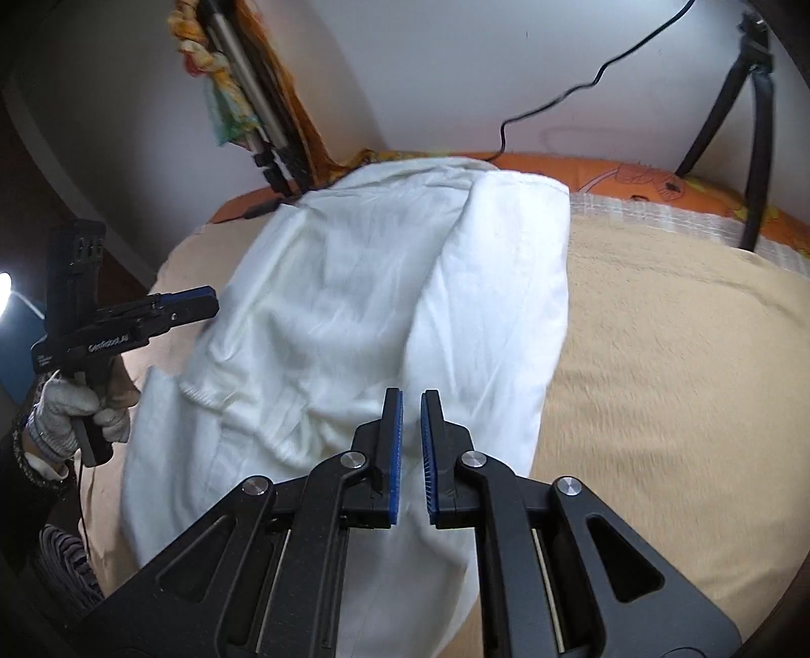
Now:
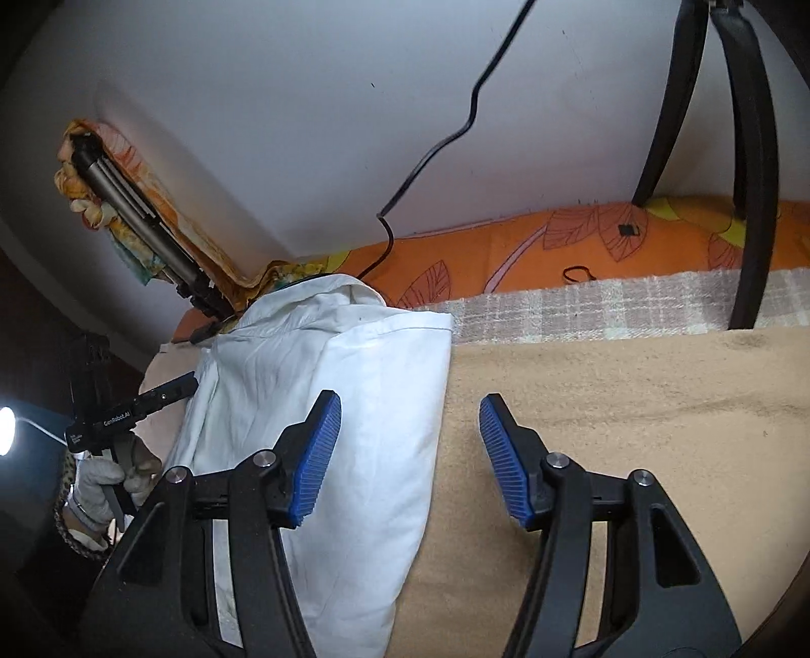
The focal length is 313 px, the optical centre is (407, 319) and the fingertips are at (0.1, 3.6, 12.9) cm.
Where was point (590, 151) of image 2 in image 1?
[655, 130]
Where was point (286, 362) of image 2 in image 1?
[416, 204]
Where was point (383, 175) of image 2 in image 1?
[513, 99]
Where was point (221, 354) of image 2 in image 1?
[315, 205]
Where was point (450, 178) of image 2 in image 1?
[559, 116]
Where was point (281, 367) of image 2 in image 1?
[409, 207]
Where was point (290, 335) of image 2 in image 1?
[416, 189]
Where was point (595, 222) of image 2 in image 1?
[650, 176]
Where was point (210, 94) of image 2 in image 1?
out of view
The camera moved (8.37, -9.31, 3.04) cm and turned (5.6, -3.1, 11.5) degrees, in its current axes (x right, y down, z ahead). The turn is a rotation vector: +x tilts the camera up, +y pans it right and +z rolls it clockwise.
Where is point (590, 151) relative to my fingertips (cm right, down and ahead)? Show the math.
Same point in image 1: (655, 130)
Lens distortion: too large to triangulate
Estimated depth ≈ 14.7 cm
Right of the camera ≈ 11.3 cm
Down from the camera ≈ -10.4 cm
Offset = (right, down, depth) - fingertips = (11.3, -10.4, 14.7) - (0.1, 3.6, 12.9) = (11.2, -14.0, 1.8) cm
Between the fingers? no
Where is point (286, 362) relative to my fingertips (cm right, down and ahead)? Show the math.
Same point in image 1: (416, 204)
Lens distortion: small
Without the rotation = (416, 204) rotated by (-5.6, 3.1, -11.5) degrees = (413, 236)
Disparity in x = 413 - 286 = 127 px
Pixels from centre = 413 - 407 = 6 px
Depth = (focal length * move right - pixels from centre * move ahead) / disparity = (313 * 8.37 - 6 * 3.04) / 127 = (2619.81 - 18.24) / 127 = 2601.57 / 127 = 20.5 cm
Right of the camera ≈ -8.4 cm
Down from the camera ≈ 2.9 cm
Offset = (right, down, depth) - fingertips = (-8.4, 2.9, 20.5) - (0.1, 3.6, 12.9) = (-8.5, -0.7, 7.6) cm
Between the fingers? no
